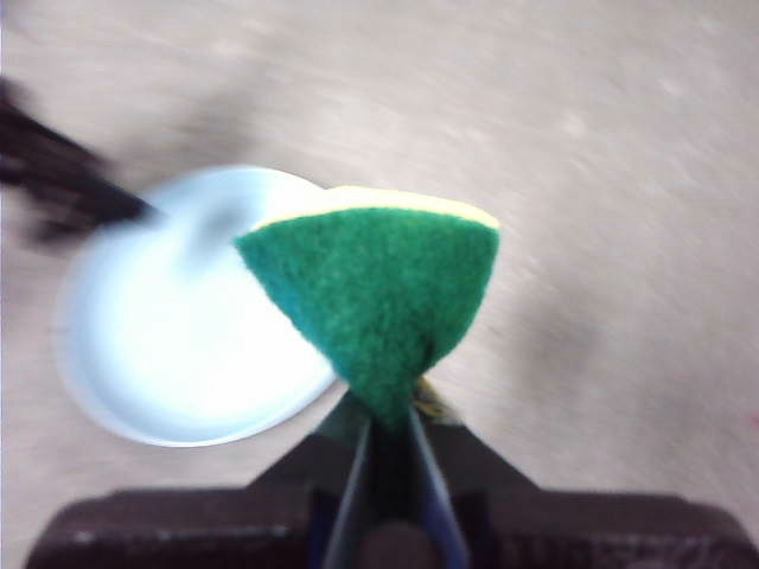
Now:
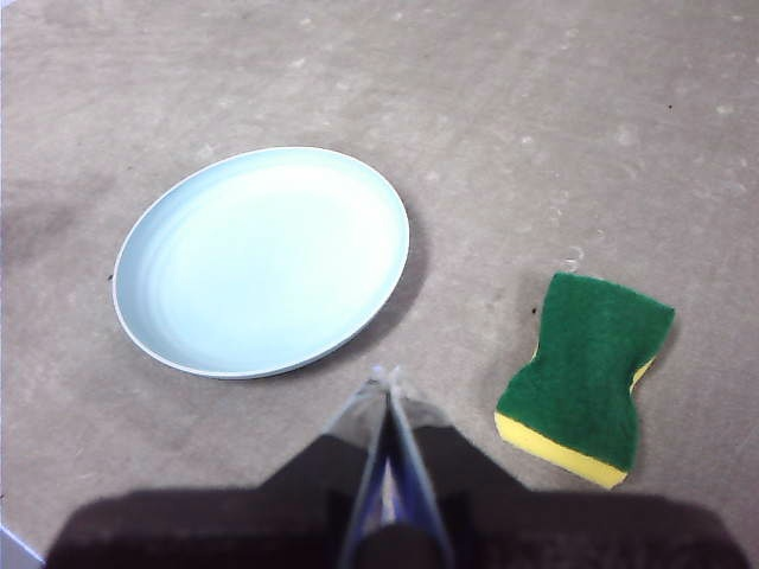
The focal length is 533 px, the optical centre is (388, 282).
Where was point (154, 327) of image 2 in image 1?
[115, 390]
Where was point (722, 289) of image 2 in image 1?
[662, 292]
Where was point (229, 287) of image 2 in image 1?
[185, 334]
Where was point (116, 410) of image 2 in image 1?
[93, 479]
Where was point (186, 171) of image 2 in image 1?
hidden
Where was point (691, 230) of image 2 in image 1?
[633, 229]
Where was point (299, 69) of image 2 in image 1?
[220, 56]
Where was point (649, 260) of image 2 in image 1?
[594, 265]
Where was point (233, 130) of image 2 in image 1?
[158, 141]
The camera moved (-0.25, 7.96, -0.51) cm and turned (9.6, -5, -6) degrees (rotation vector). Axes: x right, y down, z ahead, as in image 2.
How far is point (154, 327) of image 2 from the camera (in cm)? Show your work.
In image 1: (115, 390)
Lens distortion: small
With the camera's turn undone = (115, 390) rotated by (-9.6, 5, 6) degrees = (147, 453)
Parallax in y = 453 - 327 = 126 px
Pixels from centre = 453 - 282 = 171 px
Depth = (focal length × move down - pixels from centre × move ahead) / parallax = (533 × 7.96 - 171 × (-0.51)) / 126 = (4242.68 - (-87.21)) / 126 = 4329.89 / 126 = 34.4 cm
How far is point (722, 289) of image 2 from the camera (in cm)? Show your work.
In image 1: (662, 292)
Lens distortion: small
With the camera's turn undone = (662, 292) rotated by (-9.6, 5, 6) degrees = (723, 419)
Parallax in y = 419 - 289 = 130 px
Pixels from centre = 419 - 282 = 137 px
Depth = (focal length × move down - pixels from centre × move ahead) / parallax = (533 × 7.96 - 137 × (-0.51)) / 130 = (4242.68 - (-69.87)) / 130 = 4312.55 / 130 = 33.2 cm
